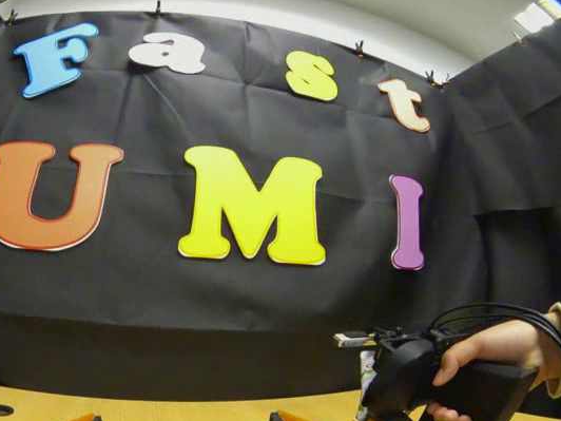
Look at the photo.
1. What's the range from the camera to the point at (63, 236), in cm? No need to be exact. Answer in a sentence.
The camera sees the point at (63, 236) at a depth of 54 cm.
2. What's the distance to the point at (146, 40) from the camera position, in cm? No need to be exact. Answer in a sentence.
In this image, the depth of the point at (146, 40) is roughly 84 cm.
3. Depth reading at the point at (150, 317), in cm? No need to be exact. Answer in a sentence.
The scene depth at the point at (150, 317) is 56 cm.
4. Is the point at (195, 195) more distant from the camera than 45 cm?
Yes.
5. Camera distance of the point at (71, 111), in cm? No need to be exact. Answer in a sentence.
Measured from the camera, the point at (71, 111) is 66 cm away.
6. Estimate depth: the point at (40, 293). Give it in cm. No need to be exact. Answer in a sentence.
The depth of the point at (40, 293) is 48 cm.
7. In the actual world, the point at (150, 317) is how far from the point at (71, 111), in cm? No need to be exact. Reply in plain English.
Straight-line distance, the point at (150, 317) to the point at (71, 111): 57 cm.
